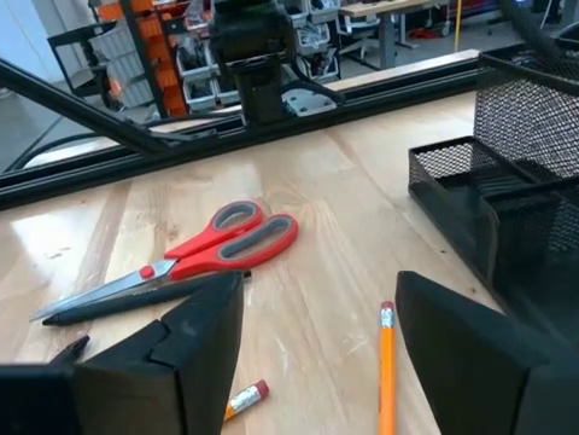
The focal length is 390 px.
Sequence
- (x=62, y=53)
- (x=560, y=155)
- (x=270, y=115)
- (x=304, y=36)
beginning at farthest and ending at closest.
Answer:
1. (x=62, y=53)
2. (x=304, y=36)
3. (x=270, y=115)
4. (x=560, y=155)

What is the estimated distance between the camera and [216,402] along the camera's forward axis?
0.08m

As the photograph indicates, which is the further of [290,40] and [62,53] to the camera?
[62,53]

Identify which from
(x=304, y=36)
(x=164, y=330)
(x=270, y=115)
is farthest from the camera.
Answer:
(x=304, y=36)

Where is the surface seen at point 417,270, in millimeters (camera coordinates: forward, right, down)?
(253, 83, 34)

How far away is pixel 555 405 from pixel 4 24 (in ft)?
17.10

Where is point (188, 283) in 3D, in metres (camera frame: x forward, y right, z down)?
(0.268, -0.070, 0.045)

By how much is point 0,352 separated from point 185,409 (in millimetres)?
265

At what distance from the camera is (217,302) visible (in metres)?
0.08

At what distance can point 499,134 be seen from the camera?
0.28m

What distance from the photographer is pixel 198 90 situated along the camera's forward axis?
200.1 centimetres

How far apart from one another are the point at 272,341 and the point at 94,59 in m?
4.06

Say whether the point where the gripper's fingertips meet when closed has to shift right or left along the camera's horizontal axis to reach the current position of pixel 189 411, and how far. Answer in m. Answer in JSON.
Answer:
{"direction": "left", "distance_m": 0.025}

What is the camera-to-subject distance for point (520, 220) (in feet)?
0.72

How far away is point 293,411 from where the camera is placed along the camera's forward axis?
0.611ft

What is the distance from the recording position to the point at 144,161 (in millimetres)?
451

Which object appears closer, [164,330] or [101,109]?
[164,330]

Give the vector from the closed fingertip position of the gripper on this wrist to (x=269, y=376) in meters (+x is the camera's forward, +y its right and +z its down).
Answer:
(0.096, -0.019, 0.065)

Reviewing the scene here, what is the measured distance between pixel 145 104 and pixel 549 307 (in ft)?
8.38

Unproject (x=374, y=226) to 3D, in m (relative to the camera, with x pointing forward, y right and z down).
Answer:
(0.299, 0.065, 0.007)

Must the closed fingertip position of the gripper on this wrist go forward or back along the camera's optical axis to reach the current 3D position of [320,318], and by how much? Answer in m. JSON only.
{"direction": "forward", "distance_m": 0.123}

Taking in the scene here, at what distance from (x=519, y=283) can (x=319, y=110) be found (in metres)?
0.31

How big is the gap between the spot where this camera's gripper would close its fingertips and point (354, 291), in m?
0.14

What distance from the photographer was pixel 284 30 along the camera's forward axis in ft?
1.38

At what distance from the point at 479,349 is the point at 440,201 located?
22.7 centimetres

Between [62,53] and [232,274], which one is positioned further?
[62,53]

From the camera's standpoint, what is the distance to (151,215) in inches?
14.64
